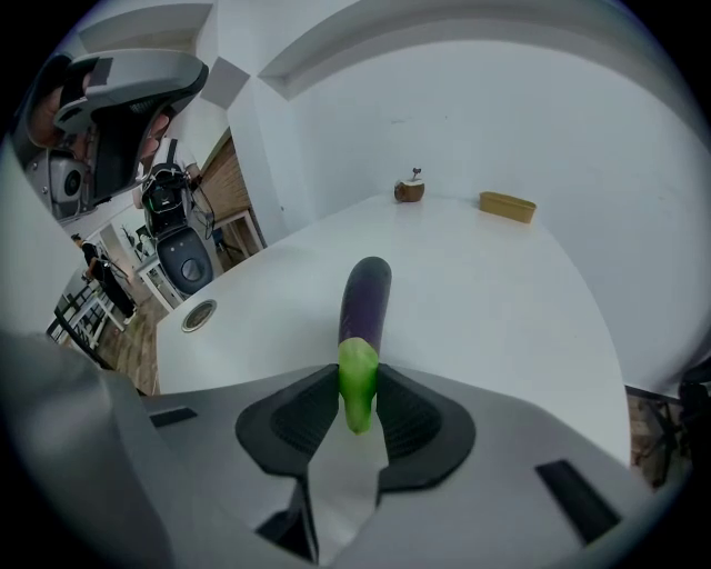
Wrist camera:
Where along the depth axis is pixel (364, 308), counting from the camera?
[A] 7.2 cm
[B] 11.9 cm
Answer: [B] 11.9 cm
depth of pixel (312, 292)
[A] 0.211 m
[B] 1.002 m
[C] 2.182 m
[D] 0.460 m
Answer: [A] 0.211 m
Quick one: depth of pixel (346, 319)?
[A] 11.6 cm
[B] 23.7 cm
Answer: [A] 11.6 cm
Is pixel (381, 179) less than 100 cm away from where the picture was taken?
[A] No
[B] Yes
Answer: [B] Yes
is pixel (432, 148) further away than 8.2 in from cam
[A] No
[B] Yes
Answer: [B] Yes
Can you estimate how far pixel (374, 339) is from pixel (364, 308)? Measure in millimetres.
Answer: 23 mm
